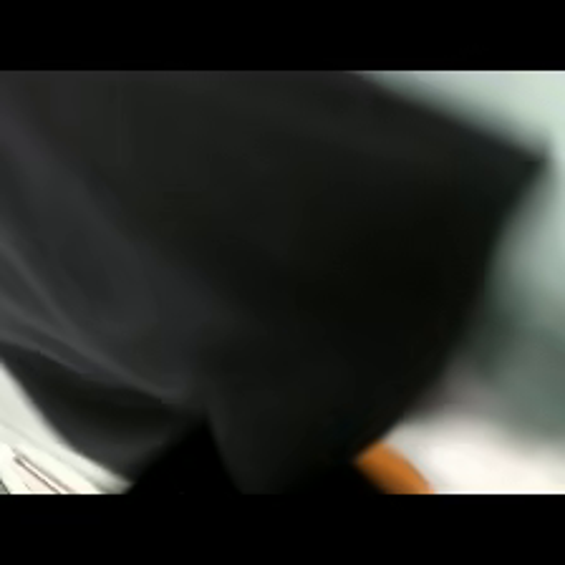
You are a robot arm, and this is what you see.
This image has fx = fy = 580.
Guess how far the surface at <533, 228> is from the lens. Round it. 11 centimeters
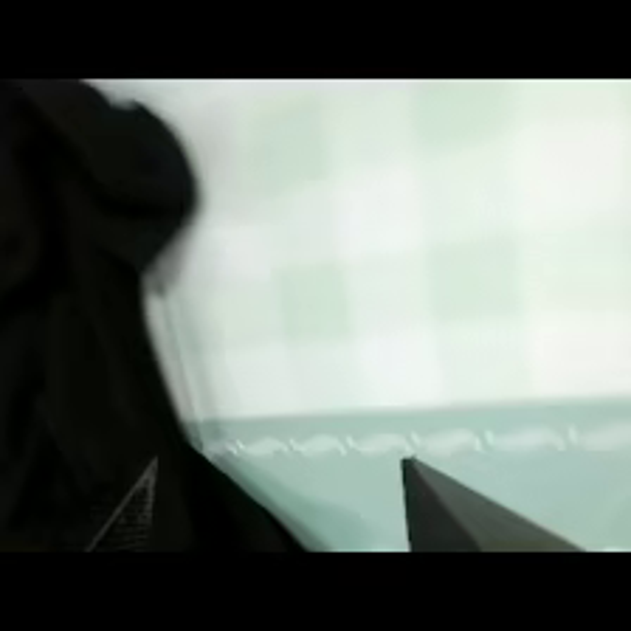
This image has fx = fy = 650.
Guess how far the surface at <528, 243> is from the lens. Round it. 28 centimeters
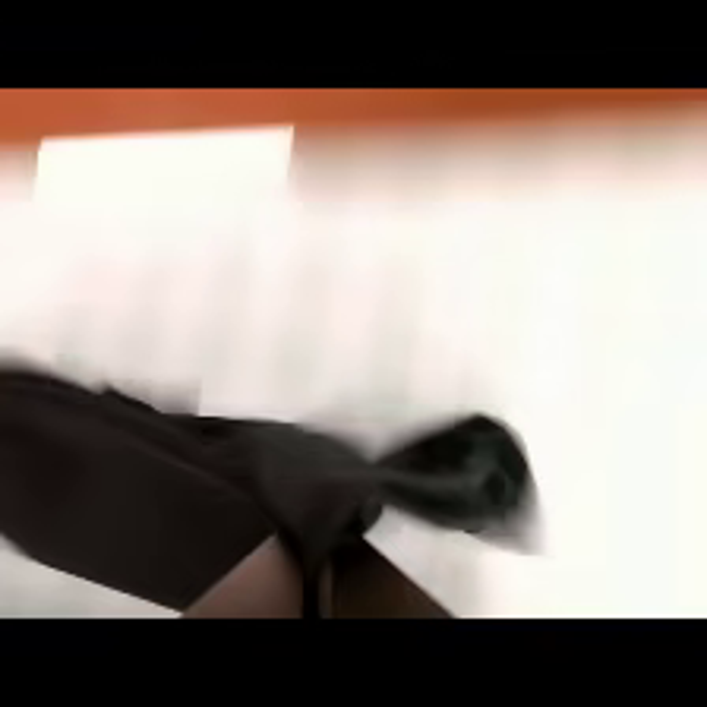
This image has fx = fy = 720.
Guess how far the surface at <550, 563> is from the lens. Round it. 50 centimeters
